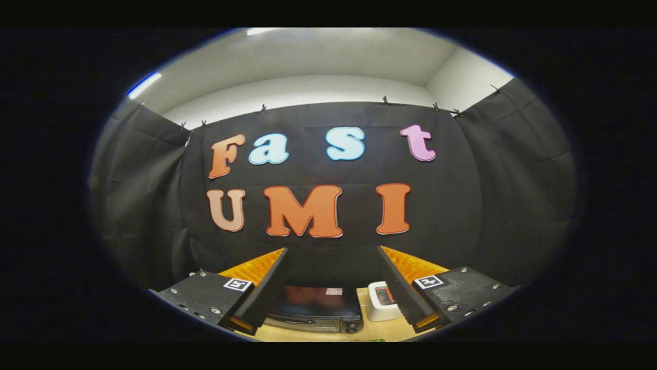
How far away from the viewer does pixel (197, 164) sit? Somewhere near 89.3 cm.
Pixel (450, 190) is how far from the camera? 83.4 cm.
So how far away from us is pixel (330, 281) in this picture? The depth is 76.1 cm.
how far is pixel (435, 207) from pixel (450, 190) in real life 17.6 cm
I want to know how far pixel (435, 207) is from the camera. Maybe 81.8 cm.
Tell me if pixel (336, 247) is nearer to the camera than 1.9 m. yes
